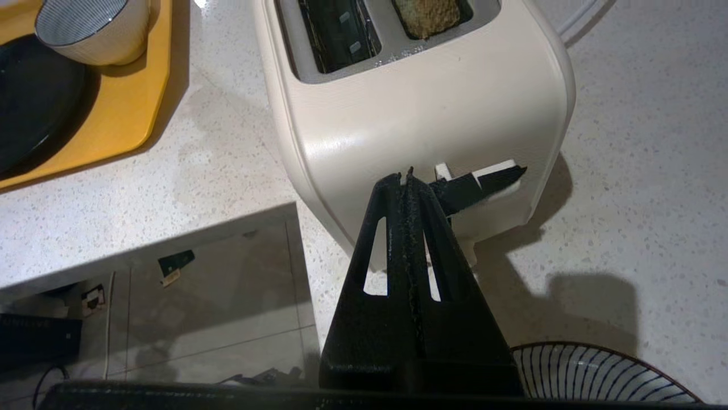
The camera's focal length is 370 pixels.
<question>Please determine how far apart pixel (621, 229) and the white lever at pixel (496, 167) are. [mm] No need to be exact.</question>
<answer>186 millimeters.</answer>
<question>What is the distance between the camera and pixel (621, 229)? [mm] No need to be exact.</question>
<answer>271 millimeters.</answer>
<question>Compute the norm of the vector from pixel (339, 168) to pixel (348, 85). [mm] No need to be exact.</question>
<answer>36 millimeters.</answer>
<question>What's the distance from my viewpoint to pixel (40, 96)? [mm] No need to be exact.</question>
<answer>420 millimeters.</answer>
<question>What depth does the camera see the white lever at pixel (496, 167) at? [mm] No need to be exact.</question>
<answer>149 millimeters.</answer>
<question>Could you check if pixel (312, 258) is closer to the camera than 200 millimeters? (Y/N)</question>
<answer>N.</answer>
<question>Which of these is closer to the viewer: pixel (558, 267) or pixel (348, 85)?</question>
<answer>Pixel (348, 85).</answer>
